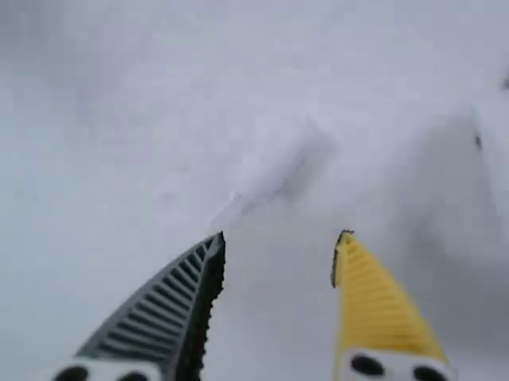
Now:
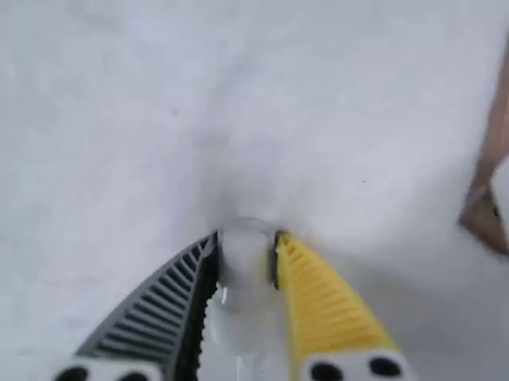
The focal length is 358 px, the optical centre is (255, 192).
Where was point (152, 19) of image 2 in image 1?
out of view
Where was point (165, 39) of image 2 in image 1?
out of view
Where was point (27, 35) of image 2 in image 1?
out of view
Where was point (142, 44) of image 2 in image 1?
out of view
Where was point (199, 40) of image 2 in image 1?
out of view
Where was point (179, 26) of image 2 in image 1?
out of view
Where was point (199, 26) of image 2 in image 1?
out of view
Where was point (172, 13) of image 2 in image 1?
out of view
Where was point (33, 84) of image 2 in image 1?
out of view
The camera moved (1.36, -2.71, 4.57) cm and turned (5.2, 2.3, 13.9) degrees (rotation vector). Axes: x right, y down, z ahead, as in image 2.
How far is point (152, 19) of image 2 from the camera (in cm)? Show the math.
Same point in image 1: out of view, so can't triangulate
Depth ≈ 9.8 cm
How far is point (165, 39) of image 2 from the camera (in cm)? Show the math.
Same point in image 1: out of view, so can't triangulate
Depth ≈ 9.9 cm
